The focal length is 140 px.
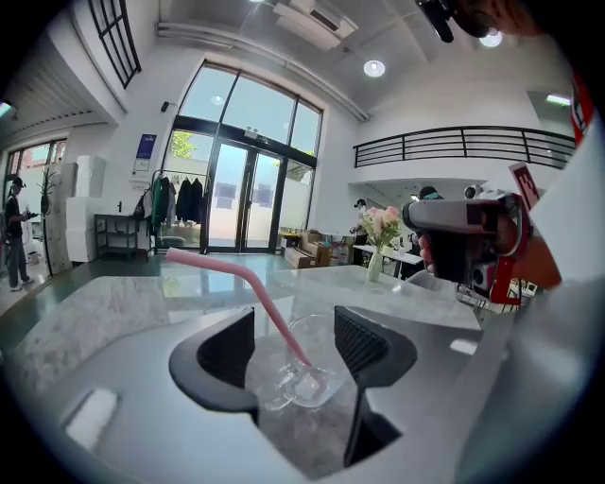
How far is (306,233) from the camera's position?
3383 mm

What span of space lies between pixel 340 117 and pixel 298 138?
1716mm

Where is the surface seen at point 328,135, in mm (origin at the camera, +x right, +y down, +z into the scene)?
(807, -2928, 3456)

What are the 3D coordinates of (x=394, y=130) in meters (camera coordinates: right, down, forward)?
(2.644, -3.033, 2.963)

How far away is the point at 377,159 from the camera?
351.9 cm

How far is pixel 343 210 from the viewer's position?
4.32 m

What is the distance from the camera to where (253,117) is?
8.536 ft

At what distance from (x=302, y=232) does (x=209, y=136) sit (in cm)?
297.2

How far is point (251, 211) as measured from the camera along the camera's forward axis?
3.07 metres

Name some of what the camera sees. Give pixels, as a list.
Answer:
- cup (325, 378)

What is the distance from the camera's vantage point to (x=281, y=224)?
3.52 meters

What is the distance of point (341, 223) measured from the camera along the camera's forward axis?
437.5 cm

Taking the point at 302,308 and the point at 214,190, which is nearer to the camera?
the point at 302,308

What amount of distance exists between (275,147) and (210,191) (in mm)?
1781

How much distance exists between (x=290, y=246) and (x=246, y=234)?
108.5 centimetres

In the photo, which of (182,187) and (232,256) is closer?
(182,187)

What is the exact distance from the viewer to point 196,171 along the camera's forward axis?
2235mm
